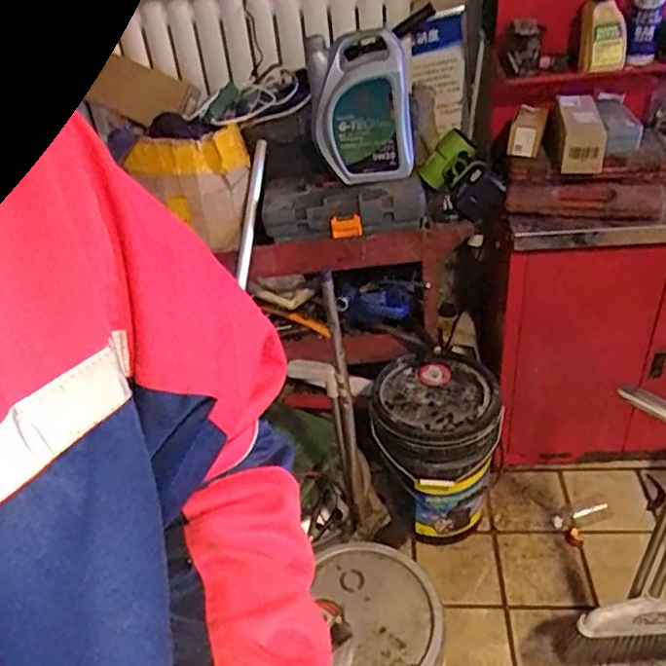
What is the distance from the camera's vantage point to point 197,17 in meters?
1.737

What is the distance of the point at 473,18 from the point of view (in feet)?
5.507

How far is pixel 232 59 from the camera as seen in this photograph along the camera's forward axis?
1.738 meters

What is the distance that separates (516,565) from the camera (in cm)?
166.5

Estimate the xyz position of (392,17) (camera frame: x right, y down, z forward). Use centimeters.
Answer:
(15.7, -82.9, 167.3)

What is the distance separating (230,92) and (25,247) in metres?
1.530

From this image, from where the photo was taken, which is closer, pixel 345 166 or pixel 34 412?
pixel 34 412

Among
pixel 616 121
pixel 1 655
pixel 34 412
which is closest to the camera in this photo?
pixel 1 655

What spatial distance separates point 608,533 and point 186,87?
65.62 inches

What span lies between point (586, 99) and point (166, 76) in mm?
1117

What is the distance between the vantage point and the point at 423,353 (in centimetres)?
165.6

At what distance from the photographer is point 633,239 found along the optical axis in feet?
4.701

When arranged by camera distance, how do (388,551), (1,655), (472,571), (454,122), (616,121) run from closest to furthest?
(1,655) → (388,551) → (616,121) → (472,571) → (454,122)

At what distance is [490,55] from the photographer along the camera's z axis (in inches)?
63.90

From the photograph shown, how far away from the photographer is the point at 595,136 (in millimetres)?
1373

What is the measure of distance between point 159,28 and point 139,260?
5.708ft

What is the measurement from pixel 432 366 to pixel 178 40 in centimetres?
113.7

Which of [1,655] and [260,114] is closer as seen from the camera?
[1,655]

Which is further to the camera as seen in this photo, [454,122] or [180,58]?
[454,122]

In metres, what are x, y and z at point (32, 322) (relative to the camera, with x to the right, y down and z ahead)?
(-0.097, -0.003, 0.206)

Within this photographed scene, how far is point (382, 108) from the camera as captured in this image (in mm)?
1384

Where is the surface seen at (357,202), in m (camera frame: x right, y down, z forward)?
(0.059, -0.310, 1.510)

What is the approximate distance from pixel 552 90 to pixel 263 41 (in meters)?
0.779
